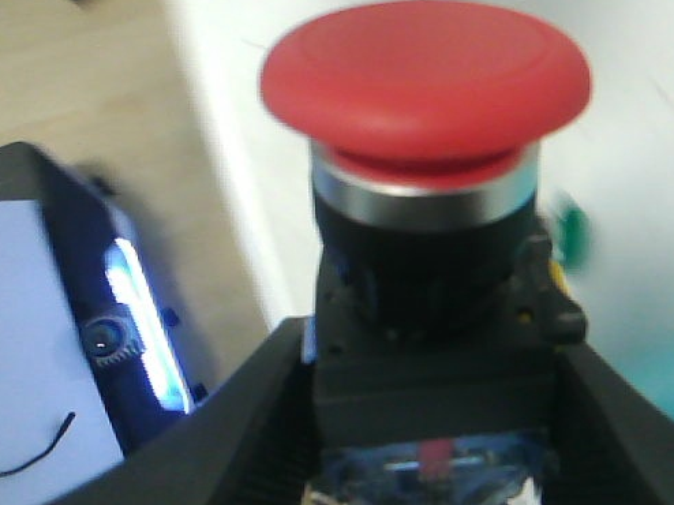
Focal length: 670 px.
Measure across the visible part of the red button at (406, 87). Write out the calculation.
Actual size: about 3.7 cm
Opposite edges: (264, 103), (587, 67)
Apparent size = sqrt((587 - 264)^2 + (103 - 67)^2) = 325 px
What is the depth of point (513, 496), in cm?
10.4
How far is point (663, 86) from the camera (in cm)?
36.4
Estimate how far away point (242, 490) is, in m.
0.069
